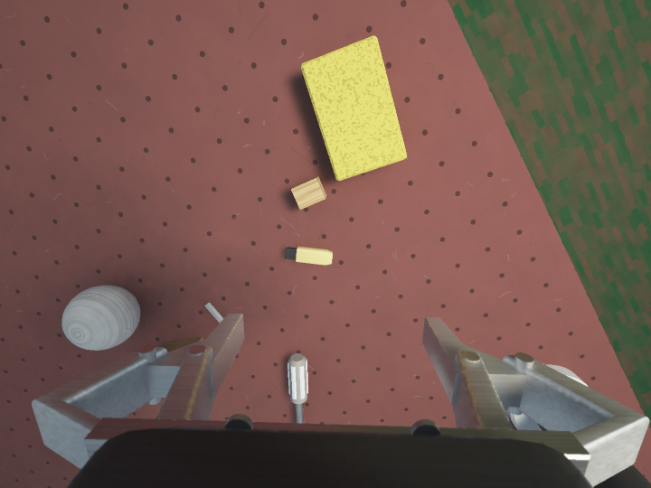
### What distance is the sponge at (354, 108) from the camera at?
259 mm

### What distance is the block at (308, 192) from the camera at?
285 mm

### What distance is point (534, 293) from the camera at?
326 mm

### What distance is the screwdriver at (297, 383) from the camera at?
348 mm

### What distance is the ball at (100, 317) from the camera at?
295 mm

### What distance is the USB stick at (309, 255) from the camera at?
316 mm

